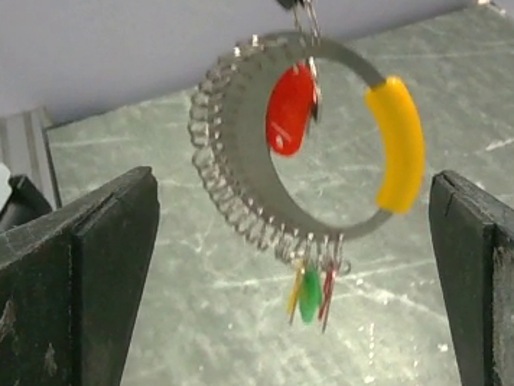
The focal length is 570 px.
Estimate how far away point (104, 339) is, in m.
0.110
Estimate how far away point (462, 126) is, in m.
0.729
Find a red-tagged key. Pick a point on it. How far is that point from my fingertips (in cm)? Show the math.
Where the fingertips would meet: at (303, 176), depth ≈ 14.9 cm
Red-tagged key: at (293, 100), depth ≈ 21.8 cm
Forward = object depth - fingertip depth = 21.8 - 14.9 = 6.9 cm
Right of the fingertips ≈ -0.5 cm
Down from the fingertips ≈ -2.1 cm
Straight-line distance = √(forward² + right² + down²) = √(6.9² + (-0.5)² + (-2.1)²) = 7.2 cm
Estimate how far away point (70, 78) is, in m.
0.744
